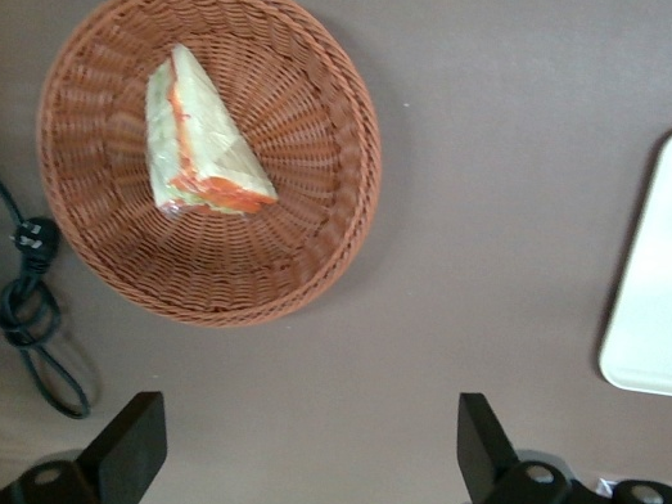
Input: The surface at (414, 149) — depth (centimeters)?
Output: Around 45.4 centimeters.
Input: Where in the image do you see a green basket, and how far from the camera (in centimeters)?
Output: I don't see a green basket.
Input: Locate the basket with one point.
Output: (324, 259)
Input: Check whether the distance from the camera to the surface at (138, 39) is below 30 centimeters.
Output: Nope
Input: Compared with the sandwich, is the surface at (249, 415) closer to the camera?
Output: Nope
